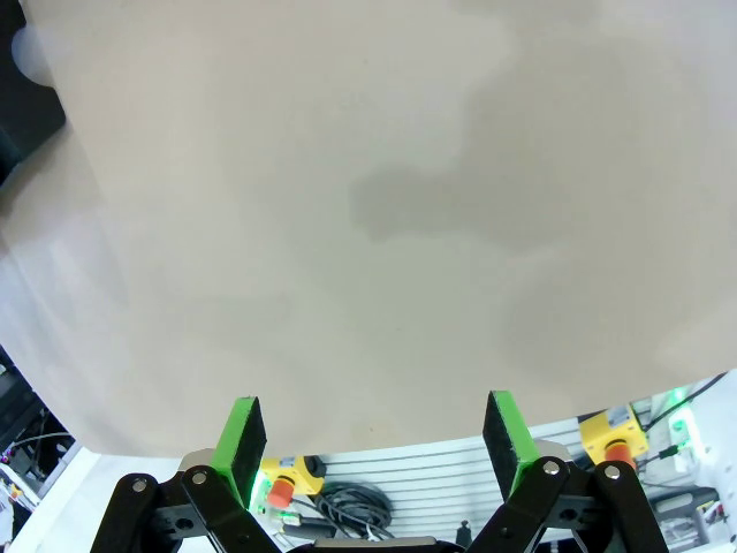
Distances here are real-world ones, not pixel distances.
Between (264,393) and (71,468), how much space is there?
161.7 cm

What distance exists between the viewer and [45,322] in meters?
0.424

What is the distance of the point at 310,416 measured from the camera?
15.10 inches

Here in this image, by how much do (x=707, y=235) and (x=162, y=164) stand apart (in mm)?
393

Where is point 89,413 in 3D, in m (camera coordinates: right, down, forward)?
(-0.419, 0.191, 0.511)

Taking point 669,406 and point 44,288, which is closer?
point 44,288

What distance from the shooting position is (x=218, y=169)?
27.2cm

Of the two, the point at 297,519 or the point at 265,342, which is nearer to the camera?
the point at 265,342

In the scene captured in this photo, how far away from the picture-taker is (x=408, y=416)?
35.5 cm

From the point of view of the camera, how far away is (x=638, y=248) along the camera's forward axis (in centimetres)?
23.6

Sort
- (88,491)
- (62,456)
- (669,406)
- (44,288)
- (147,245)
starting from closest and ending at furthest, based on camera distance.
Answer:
(147,245) < (44,288) < (669,406) < (88,491) < (62,456)

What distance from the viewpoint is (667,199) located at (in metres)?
0.215

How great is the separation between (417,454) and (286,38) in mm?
561

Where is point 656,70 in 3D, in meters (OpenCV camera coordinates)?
(0.167, -0.125, 0.178)

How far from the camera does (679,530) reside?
546 millimetres

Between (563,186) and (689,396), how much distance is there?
0.394m

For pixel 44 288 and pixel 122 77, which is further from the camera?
pixel 44 288

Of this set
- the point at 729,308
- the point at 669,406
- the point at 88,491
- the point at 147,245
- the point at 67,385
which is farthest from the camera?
the point at 88,491

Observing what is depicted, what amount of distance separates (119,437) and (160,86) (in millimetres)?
513

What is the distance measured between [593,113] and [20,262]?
23.01 inches

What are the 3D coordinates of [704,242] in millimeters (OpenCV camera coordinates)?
(230, -30, 220)

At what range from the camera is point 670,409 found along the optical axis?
1.397 ft

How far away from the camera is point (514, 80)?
0.205m
